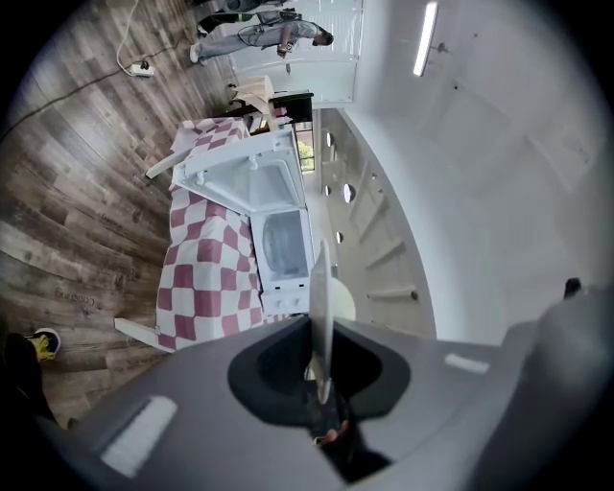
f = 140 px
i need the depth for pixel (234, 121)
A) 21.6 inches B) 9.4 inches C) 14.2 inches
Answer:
A
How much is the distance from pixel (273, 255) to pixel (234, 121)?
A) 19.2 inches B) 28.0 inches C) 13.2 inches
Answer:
B
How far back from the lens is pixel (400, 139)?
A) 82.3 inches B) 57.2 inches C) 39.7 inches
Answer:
A
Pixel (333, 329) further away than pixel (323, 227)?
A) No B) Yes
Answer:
A
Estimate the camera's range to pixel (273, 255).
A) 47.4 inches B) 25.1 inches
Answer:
B
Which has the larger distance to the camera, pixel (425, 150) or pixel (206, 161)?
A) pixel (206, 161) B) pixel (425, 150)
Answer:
B
